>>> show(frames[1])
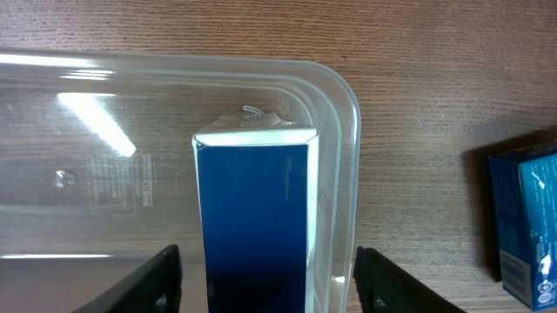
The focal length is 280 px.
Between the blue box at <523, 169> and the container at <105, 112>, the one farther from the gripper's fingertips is the blue box.
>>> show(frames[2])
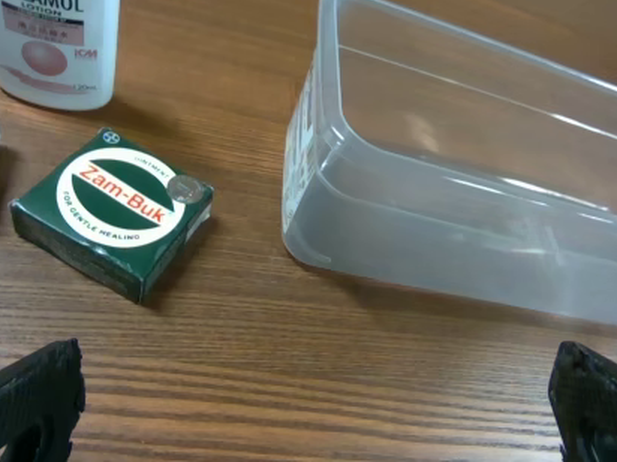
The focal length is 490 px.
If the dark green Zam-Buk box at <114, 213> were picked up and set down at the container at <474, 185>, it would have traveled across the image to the right.
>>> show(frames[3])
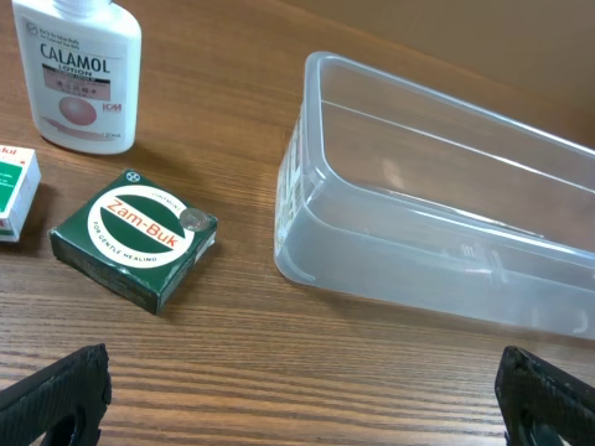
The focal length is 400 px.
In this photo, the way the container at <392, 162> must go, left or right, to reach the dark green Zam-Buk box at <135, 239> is left.
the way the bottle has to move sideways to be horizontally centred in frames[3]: right.
